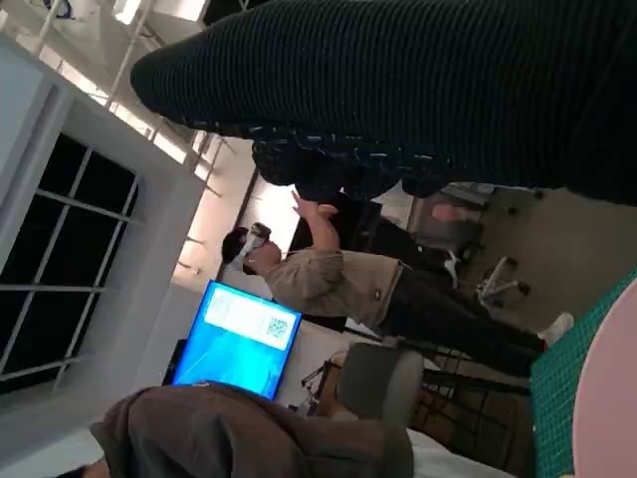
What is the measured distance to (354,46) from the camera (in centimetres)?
7.4

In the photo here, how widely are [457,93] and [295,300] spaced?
137.6 centimetres

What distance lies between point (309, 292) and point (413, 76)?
1.345m

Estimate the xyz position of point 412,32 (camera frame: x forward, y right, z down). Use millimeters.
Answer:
(71, 17, -36)

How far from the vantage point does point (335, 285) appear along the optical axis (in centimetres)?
139.2

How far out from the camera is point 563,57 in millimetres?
61

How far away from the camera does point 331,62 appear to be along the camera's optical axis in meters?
0.075

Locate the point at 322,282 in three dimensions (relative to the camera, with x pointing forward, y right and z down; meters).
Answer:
(1.370, 0.019, 0.153)

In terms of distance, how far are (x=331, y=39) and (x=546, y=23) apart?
1.40 inches

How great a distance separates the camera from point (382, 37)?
0.238 feet

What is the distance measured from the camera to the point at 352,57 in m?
0.074

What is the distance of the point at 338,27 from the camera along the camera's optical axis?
75 mm

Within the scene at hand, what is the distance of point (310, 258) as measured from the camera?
139.4 cm

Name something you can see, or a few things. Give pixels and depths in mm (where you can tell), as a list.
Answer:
- blue screen (238,333)
- person (338,284): 1394 mm
